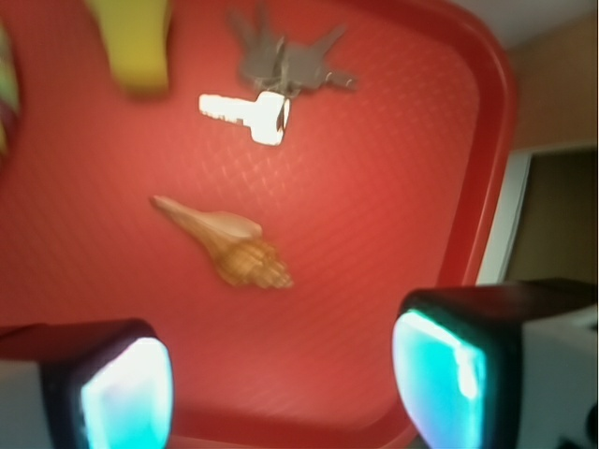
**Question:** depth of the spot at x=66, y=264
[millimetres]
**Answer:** Approximately 162 millimetres

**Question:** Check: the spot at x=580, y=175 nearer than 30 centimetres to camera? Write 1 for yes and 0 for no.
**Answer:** 1

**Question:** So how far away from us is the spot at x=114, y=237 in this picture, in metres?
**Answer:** Approximately 0.165 metres

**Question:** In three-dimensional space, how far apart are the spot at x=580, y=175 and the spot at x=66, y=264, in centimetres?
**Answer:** Approximately 31.4 centimetres

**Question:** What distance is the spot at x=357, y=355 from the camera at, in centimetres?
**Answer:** Approximately 20.1 centimetres

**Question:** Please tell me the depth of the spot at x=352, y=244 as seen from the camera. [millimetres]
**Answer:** Approximately 192 millimetres

